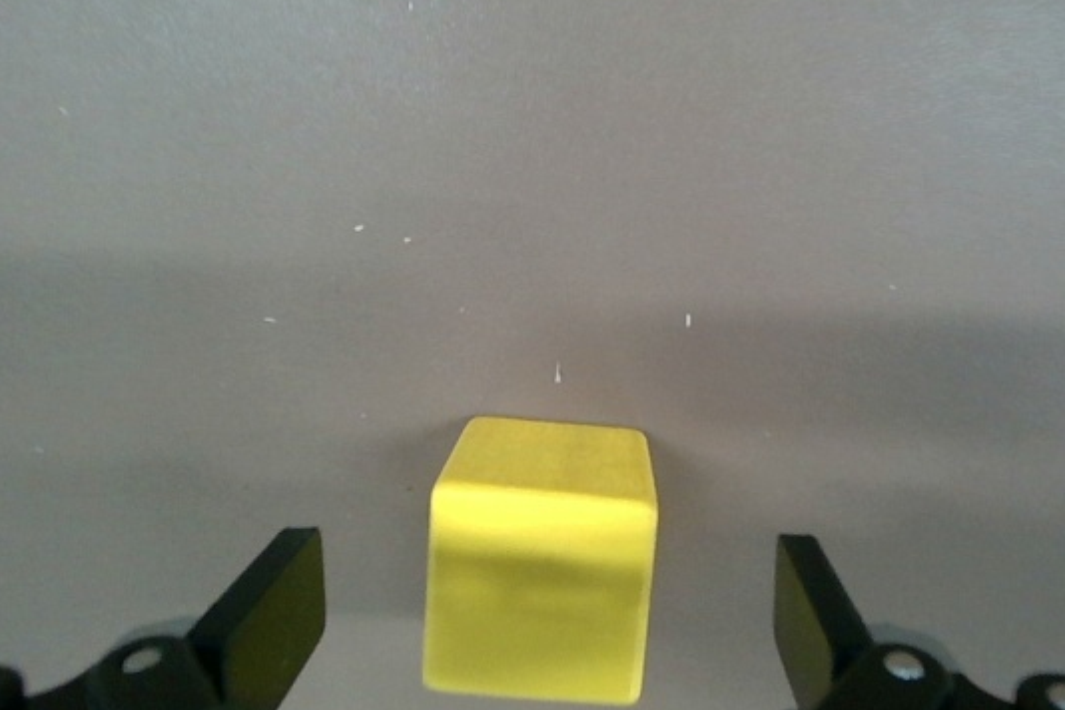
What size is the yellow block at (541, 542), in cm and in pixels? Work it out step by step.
Real size ~ 6.5 cm
Edges: (530, 698), (551, 421)
Size in pixels = sqrt((551 - 530)**2 + (698 - 421)**2) = 278 px
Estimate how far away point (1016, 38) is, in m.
0.194
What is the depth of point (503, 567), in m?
0.163
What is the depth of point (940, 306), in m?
0.204
